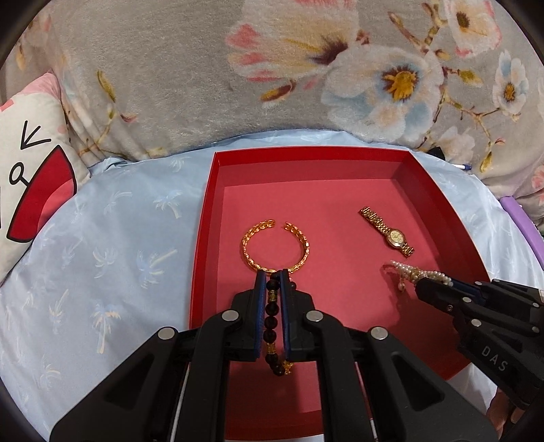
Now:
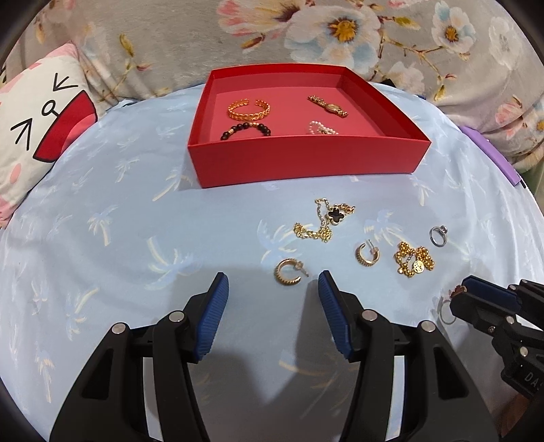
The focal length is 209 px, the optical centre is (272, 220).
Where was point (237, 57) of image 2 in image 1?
[254, 113]
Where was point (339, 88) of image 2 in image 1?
[394, 179]
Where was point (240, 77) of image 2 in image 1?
[260, 165]
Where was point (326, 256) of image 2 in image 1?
out of view
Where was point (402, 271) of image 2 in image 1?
out of view
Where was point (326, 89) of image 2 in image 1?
[377, 182]
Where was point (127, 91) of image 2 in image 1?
[113, 146]
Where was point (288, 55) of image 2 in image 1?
[324, 114]
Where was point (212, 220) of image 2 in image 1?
out of view
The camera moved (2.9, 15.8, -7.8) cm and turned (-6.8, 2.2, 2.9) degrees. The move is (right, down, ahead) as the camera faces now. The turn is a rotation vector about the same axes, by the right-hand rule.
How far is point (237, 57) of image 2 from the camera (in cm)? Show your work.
In image 1: (254, 113)
Lens distortion: too large to triangulate
Depth by eye ≈ 35.5 cm
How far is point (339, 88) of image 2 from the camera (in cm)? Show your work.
In image 1: (394, 179)
Lens distortion: too large to triangulate
Depth by eye ≈ 32.9 cm
